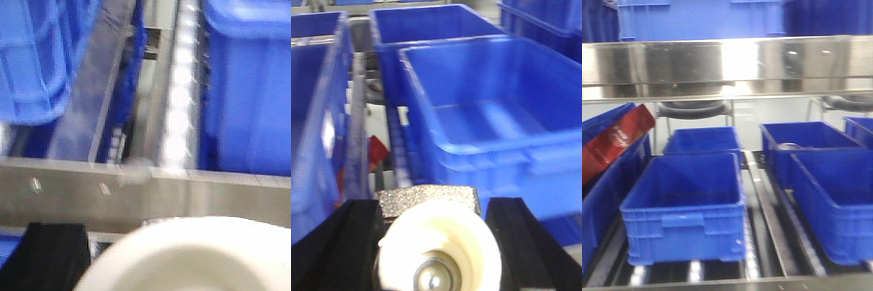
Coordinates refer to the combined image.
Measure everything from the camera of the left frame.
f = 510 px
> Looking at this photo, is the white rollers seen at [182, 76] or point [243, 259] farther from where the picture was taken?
white rollers seen at [182, 76]
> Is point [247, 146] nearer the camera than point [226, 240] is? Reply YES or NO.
NO
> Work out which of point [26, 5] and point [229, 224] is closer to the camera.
point [229, 224]
